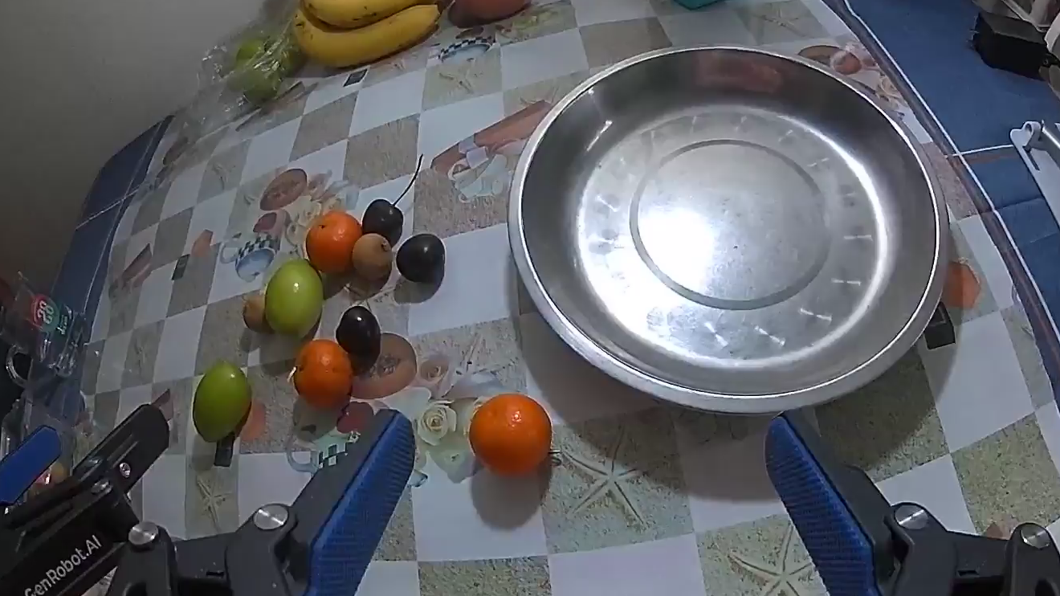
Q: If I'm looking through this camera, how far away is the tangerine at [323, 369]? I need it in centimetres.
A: 23.3cm.
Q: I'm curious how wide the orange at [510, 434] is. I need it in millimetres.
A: 36mm.
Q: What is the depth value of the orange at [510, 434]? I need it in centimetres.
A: 20.0cm.
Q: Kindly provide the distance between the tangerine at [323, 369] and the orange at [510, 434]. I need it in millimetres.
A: 114mm.
